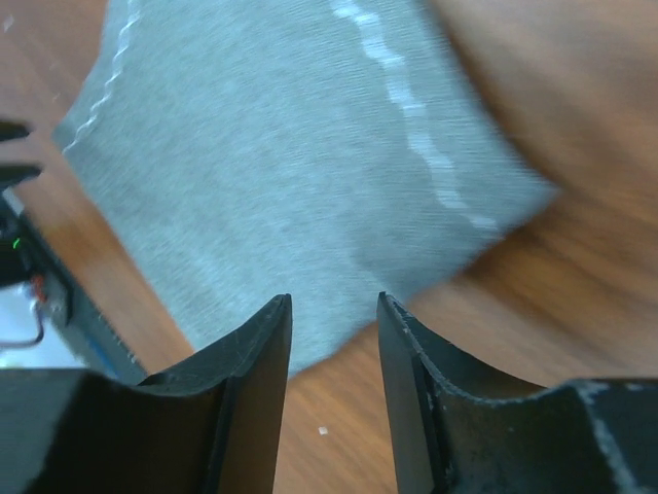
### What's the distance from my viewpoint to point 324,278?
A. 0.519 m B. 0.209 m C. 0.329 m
B.

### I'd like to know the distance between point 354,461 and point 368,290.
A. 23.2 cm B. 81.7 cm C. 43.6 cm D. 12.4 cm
D.

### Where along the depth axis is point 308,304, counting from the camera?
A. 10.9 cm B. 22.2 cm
B.

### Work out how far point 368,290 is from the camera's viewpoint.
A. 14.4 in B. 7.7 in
B.

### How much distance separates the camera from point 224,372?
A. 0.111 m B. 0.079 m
B.

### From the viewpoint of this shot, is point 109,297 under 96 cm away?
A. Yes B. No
A.

